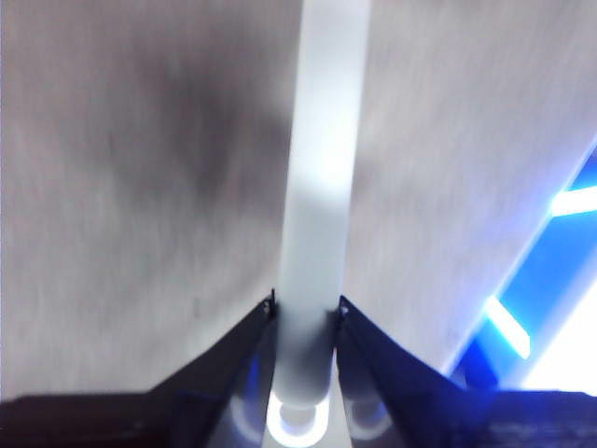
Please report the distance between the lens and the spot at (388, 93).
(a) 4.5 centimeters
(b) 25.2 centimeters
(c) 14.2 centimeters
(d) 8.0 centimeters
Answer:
b
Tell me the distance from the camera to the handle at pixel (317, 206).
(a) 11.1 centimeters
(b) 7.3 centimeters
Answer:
a
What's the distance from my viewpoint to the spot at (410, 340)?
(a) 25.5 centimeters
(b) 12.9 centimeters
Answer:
a
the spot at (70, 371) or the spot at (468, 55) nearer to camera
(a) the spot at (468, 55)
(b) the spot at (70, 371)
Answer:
a
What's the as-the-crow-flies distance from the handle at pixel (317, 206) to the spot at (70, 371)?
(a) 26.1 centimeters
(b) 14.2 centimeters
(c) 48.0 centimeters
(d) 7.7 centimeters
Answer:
a
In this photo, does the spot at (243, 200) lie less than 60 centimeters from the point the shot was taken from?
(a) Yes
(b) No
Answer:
a
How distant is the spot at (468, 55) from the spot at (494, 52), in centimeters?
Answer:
1.4 centimeters
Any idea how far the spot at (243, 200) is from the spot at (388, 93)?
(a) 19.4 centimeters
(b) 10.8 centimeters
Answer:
b
